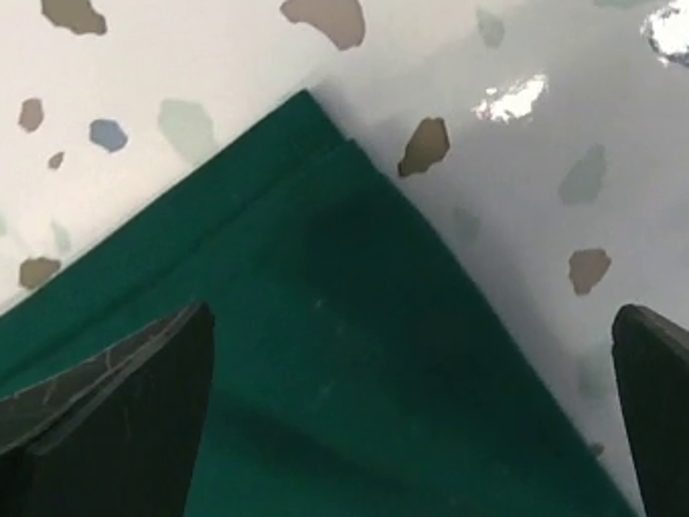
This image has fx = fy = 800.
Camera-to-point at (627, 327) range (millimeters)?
Approx. 139 mm
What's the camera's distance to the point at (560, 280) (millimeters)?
Approx. 174 mm
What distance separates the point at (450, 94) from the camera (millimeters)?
Approx. 171 mm
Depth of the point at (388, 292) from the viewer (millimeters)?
Approx. 183 mm
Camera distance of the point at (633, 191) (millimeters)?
Approx. 165 mm
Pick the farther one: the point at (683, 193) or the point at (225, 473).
The point at (225, 473)
